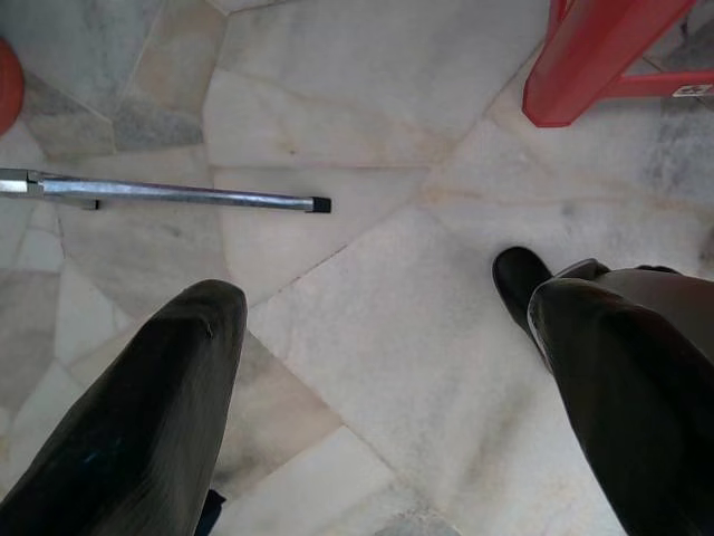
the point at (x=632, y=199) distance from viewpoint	0.575 m
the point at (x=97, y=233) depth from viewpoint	0.741 m
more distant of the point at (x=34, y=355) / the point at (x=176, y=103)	The point at (x=34, y=355)
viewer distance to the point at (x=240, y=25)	0.660 m
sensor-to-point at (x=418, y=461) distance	0.650 m
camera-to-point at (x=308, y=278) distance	0.665 m
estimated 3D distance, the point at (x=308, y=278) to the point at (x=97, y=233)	0.373 m
